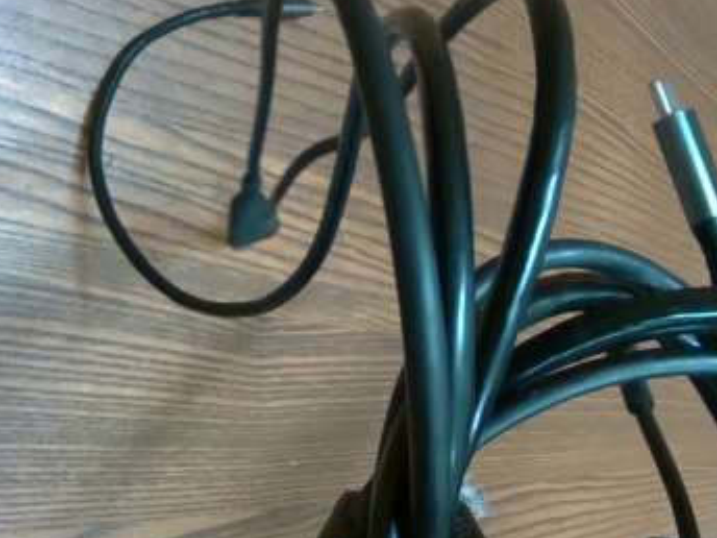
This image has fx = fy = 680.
Comparing pixel (332, 101) with pixel (709, 36), the object at greater depth is pixel (709, 36).
From where the picture was taken, pixel (322, 180) is about 340 millimeters away.
From pixel (709, 36) to pixel (330, 69) it is 488 millimeters.
